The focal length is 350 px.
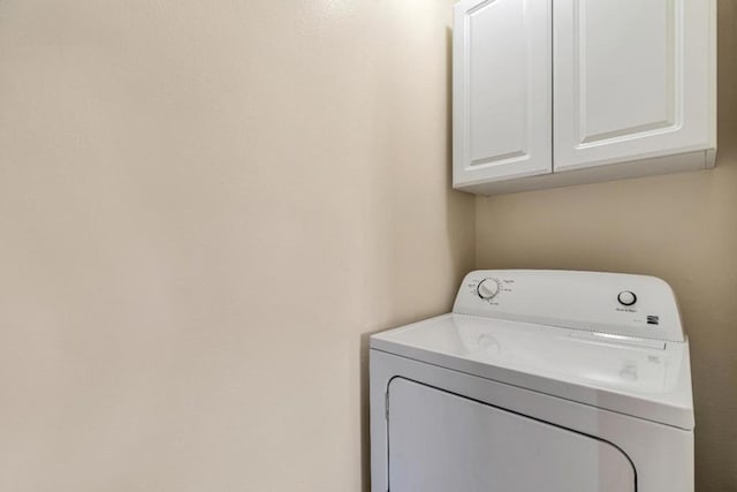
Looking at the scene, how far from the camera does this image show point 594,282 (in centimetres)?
120

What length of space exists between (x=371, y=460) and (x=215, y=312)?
0.69m

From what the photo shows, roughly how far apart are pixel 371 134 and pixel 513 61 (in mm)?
600

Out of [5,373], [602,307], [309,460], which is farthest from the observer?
[602,307]

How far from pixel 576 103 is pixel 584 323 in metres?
0.72

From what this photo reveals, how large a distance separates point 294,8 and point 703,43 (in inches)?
43.0

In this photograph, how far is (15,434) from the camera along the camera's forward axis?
0.56 meters

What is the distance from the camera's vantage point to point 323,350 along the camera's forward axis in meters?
1.01

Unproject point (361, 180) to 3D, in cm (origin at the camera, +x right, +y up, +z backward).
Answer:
(-2, 21, -113)

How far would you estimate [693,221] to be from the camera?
3.92 ft

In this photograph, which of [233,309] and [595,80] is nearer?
[233,309]

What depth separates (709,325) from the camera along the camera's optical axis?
3.84ft

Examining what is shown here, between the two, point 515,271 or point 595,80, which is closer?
point 595,80

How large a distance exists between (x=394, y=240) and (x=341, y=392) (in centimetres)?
53

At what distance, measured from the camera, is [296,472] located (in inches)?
37.1

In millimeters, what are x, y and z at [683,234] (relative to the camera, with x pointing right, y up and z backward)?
(1092, 40, -1211)

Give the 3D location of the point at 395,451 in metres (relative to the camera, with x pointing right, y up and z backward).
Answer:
(0.08, -0.60, -1.02)

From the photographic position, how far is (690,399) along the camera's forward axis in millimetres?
631

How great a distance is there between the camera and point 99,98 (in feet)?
2.10

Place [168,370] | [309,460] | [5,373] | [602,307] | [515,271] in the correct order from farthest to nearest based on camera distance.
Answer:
[515,271]
[602,307]
[309,460]
[168,370]
[5,373]

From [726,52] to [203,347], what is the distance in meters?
1.82

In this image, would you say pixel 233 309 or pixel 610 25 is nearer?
pixel 233 309

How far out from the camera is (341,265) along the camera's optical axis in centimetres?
106
